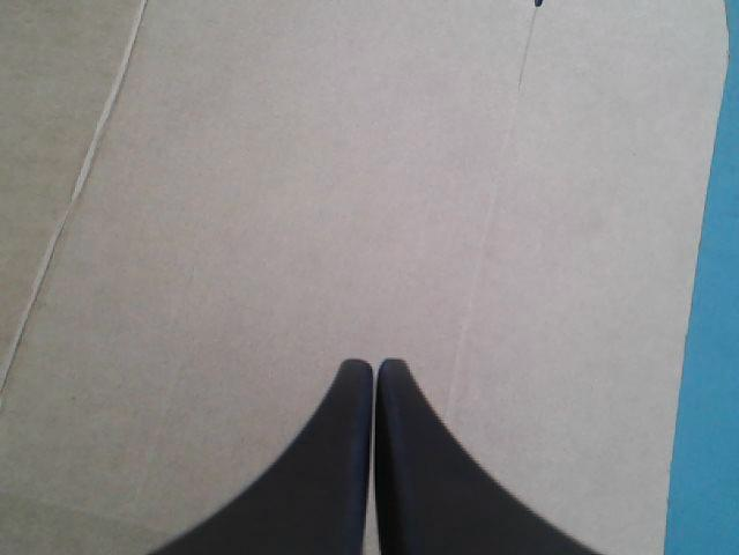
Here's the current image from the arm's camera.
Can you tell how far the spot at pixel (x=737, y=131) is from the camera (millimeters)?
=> The depth is 285 mm.
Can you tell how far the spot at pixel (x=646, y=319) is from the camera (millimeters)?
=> The depth is 264 mm.
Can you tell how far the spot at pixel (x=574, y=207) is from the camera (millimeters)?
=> The depth is 272 mm.
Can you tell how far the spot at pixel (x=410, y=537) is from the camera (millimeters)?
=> The depth is 62 mm.
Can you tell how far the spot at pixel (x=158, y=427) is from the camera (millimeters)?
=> The depth is 239 mm.
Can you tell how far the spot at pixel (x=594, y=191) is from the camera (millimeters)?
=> The depth is 274 mm.
